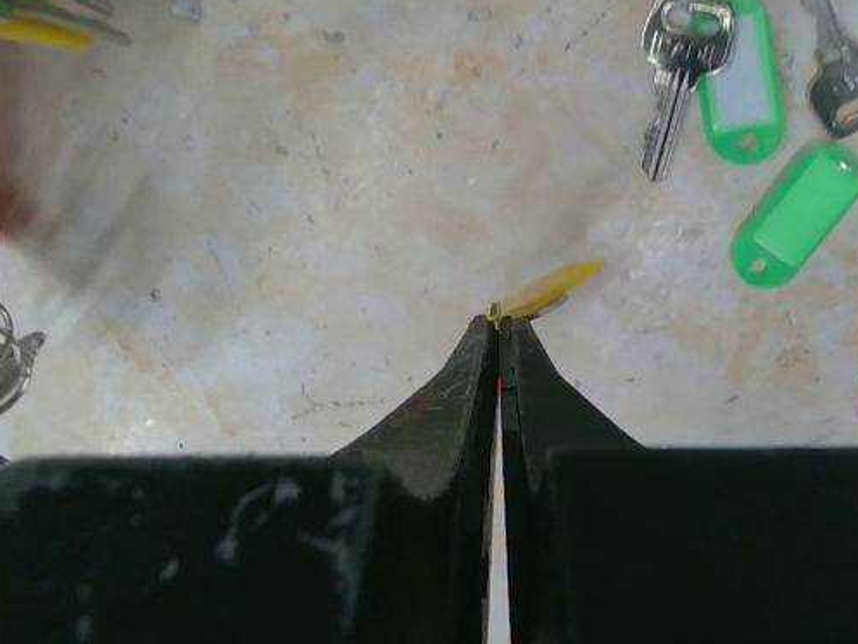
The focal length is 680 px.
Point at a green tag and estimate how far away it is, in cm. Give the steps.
Position in the image: (800, 213)
Endpoints: (746, 280), (850, 148)
Apparent size = √((850 − 746)² + (280 − 148)²) = 168 px
Real size ≈ 4.9 cm
Distance = focal length × real size ÷ apparent size = 680 × 4.9 ÷ 168 = 19.8 cm
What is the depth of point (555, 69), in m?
0.20
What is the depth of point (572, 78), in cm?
19.7
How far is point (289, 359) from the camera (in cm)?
22.0
